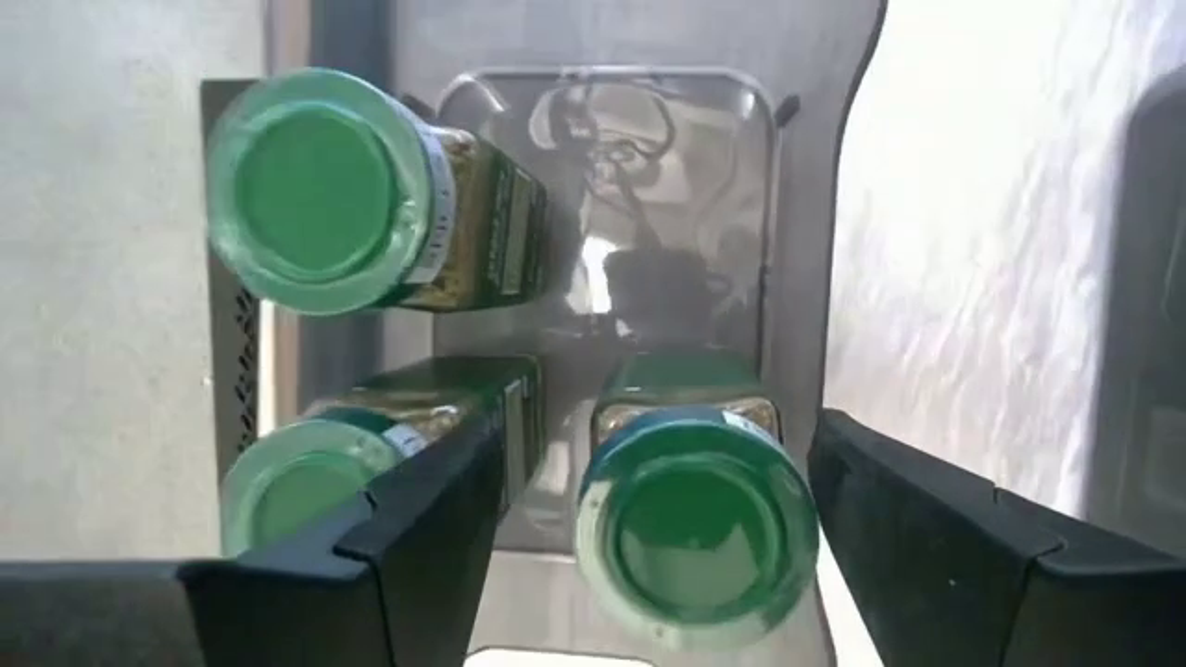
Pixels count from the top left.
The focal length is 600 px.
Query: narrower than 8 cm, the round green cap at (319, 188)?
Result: Yes
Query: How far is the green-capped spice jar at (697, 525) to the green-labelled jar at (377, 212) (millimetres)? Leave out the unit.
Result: 75
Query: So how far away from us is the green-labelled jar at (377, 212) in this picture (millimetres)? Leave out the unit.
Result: 100
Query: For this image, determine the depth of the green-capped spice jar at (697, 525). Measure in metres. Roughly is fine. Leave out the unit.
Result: 0.10
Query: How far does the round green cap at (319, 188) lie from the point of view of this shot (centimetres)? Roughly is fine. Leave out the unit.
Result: 10
